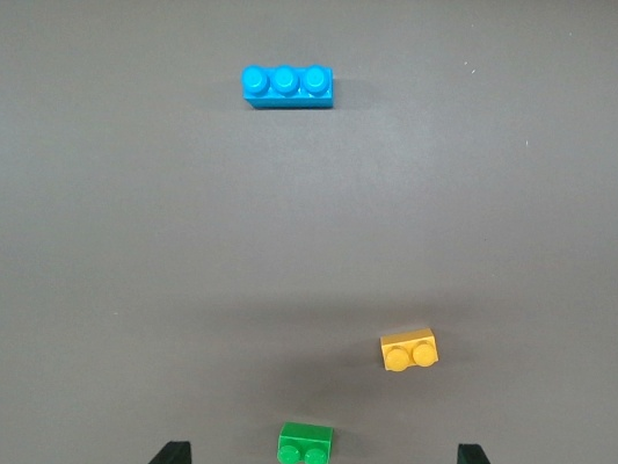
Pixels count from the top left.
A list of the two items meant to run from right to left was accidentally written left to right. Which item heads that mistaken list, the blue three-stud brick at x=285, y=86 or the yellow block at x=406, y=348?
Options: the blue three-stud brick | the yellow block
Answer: the blue three-stud brick
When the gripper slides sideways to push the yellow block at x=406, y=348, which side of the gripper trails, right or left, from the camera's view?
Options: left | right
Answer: left
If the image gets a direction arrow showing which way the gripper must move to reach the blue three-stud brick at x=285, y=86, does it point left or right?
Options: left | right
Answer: left
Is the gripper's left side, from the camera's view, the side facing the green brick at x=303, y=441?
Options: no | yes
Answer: yes
